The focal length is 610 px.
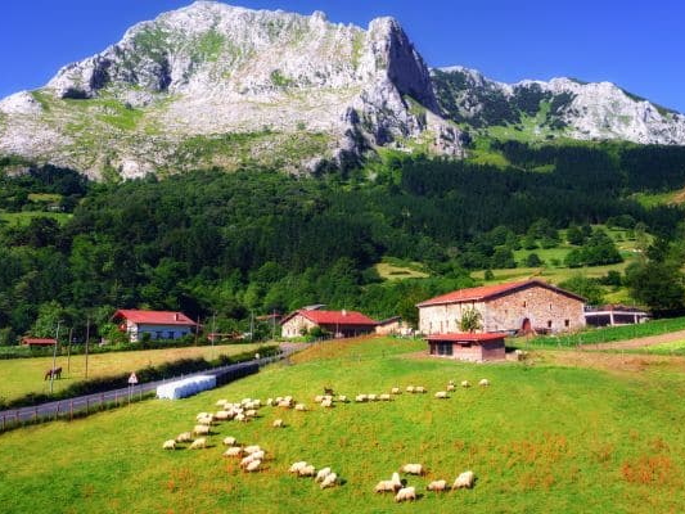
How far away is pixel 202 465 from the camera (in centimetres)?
3377

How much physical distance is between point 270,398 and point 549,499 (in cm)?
2477

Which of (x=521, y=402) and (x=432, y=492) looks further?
(x=521, y=402)

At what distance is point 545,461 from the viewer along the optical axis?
3068 cm

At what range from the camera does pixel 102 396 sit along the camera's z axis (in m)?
56.0

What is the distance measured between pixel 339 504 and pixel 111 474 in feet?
43.5

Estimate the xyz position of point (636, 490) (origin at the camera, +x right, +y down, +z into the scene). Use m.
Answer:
(13.28, 10.53, 27.33)

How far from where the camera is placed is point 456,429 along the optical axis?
3595 cm

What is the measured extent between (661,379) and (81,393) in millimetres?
51471

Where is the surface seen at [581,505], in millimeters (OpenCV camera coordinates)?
(10261, 10682, 26055)

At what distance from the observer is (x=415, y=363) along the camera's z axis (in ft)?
188

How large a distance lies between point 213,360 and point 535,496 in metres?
57.8

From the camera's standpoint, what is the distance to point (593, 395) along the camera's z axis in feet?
129

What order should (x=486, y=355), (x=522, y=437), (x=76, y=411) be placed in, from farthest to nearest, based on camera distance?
(x=486, y=355)
(x=76, y=411)
(x=522, y=437)

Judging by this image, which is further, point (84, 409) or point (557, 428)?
point (84, 409)

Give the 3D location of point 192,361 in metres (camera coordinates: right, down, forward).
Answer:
(-18.36, 12.83, 75.30)

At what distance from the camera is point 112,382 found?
6518cm

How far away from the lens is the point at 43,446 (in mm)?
40124

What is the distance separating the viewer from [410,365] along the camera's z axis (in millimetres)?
55934

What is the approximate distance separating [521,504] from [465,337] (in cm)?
3325

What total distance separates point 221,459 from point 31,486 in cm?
957

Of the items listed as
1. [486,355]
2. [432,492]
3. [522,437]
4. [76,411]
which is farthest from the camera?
[486,355]
